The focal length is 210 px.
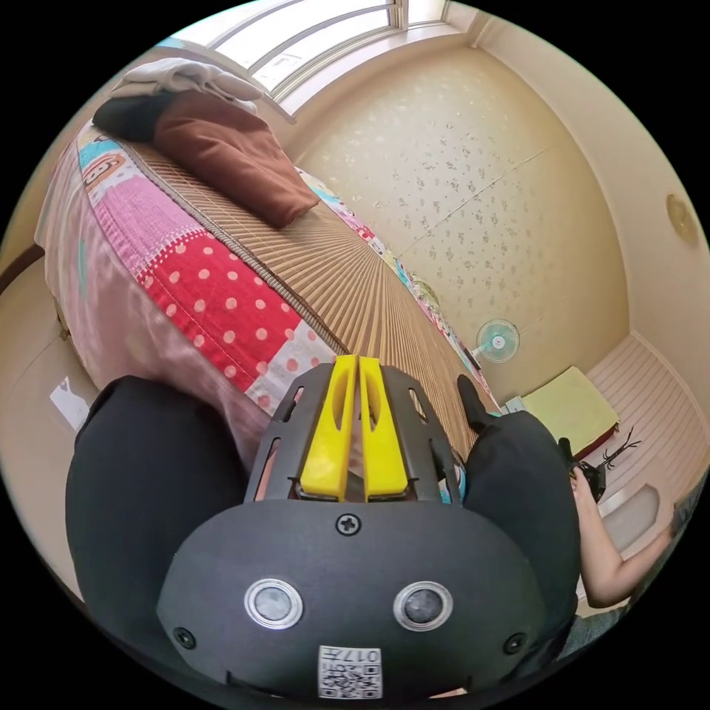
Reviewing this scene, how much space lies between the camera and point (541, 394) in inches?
71.19

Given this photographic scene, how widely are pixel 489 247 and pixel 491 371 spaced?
1.19 meters

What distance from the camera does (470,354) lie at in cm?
155.9

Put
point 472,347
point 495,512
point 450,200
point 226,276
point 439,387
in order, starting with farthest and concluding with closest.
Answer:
point 472,347 > point 450,200 > point 439,387 > point 495,512 > point 226,276

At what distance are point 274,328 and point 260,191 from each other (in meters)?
0.21

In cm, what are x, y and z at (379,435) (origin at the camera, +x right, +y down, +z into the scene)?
(0.9, 2.9, 7.8)

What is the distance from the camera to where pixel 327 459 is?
69 mm

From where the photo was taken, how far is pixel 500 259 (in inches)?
52.48

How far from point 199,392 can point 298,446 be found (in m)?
0.12

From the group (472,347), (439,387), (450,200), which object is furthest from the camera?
(472,347)

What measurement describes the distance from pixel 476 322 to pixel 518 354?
0.63 meters

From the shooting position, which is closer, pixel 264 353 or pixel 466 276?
pixel 264 353

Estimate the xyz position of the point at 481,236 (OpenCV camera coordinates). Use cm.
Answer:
(96.8, -97.4, 127.8)

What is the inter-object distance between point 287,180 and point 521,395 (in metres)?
2.75

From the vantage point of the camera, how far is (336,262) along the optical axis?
337mm

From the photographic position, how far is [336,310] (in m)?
0.23

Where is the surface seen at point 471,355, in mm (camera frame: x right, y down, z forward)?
(930, -54, 1555)

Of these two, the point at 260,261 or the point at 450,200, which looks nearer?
the point at 260,261

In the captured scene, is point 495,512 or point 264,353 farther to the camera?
point 495,512

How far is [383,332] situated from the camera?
307 millimetres

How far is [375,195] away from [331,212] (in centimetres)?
84.2

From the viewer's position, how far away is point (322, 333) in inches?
7.16

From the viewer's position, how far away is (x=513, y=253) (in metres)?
1.27
